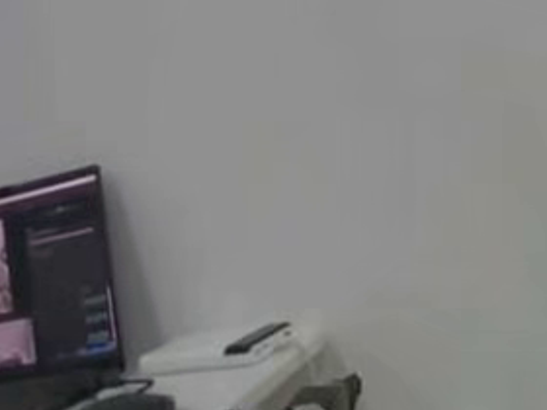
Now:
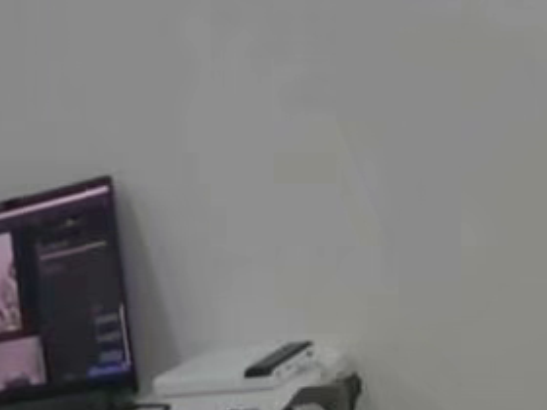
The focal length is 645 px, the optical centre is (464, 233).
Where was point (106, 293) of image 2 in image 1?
[94, 276]
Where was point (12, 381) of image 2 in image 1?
[4, 361]
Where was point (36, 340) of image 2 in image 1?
[26, 322]
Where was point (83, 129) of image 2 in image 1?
[72, 121]
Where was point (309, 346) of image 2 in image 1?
[287, 326]
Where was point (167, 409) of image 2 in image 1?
[150, 383]
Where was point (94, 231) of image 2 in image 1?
[83, 217]
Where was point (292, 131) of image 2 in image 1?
[271, 123]
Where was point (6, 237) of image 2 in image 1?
out of view
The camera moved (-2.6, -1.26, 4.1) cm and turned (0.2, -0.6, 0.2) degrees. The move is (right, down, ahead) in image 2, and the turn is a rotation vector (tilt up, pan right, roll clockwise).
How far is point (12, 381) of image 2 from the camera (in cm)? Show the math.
Same point in image 1: (4, 361)
Lens distortion: too large to triangulate
Estimated depth ≈ 75.8 cm
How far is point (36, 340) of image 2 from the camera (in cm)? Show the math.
Same point in image 1: (26, 322)
Lens distortion: too large to triangulate
Estimated depth ≈ 75.3 cm
